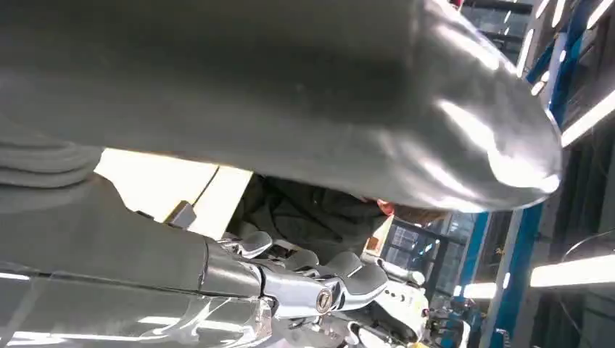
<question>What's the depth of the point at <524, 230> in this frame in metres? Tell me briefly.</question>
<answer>Depth: 3.70 metres.</answer>
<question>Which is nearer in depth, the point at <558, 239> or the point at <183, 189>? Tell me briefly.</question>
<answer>It looks like the point at <183, 189> is nearer.</answer>
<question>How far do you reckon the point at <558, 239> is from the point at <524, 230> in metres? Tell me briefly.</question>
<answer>Around 0.45 metres, point to point.</answer>
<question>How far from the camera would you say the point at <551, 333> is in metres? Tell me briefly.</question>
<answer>I'd estimate 2.92 metres.</answer>
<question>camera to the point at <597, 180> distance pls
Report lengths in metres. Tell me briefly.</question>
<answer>About 2.99 metres from the camera.</answer>
